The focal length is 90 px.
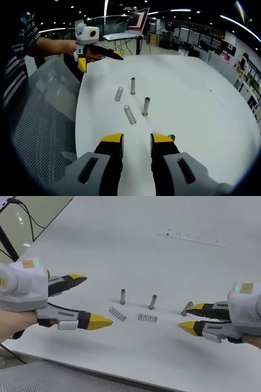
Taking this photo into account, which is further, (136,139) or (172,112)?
(172,112)

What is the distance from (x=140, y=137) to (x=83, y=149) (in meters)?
0.14

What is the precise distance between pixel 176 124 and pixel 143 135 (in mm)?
95

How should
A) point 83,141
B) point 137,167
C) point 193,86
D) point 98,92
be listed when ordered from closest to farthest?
point 137,167, point 83,141, point 98,92, point 193,86

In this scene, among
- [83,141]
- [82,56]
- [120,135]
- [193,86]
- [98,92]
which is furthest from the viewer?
[193,86]

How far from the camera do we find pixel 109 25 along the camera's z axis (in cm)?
335.4

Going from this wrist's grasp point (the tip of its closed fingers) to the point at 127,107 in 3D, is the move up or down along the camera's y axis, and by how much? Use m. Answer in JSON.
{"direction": "up", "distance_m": 0.032}

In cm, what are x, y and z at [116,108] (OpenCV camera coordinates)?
(-5.0, 3.3, 23.9)

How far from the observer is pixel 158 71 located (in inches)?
16.14

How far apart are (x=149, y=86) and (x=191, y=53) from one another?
4.55 meters

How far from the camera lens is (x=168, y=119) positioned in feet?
0.71

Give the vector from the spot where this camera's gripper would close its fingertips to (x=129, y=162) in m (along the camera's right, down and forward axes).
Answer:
(-0.013, 0.070, 0.013)

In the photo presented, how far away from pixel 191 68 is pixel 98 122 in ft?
2.17

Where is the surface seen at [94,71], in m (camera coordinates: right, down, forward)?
(-0.204, -0.136, 0.408)

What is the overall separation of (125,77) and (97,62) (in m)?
0.29

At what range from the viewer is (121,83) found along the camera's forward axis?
32.7cm

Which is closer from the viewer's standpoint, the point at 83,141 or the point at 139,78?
the point at 83,141

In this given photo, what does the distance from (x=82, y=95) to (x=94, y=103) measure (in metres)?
0.07

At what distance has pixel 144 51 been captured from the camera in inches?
129.11

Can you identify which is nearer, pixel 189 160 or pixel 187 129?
pixel 189 160

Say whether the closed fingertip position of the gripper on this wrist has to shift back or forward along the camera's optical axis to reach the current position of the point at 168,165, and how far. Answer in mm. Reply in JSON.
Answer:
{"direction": "back", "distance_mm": 82}

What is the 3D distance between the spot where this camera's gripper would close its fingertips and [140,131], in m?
0.07

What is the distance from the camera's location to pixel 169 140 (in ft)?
0.26

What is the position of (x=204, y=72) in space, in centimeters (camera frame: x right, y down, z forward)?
(54.8, -19.2, 48.8)

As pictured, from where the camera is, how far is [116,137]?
0.09m

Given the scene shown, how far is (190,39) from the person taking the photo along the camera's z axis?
3090mm

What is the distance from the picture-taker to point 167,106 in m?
0.25
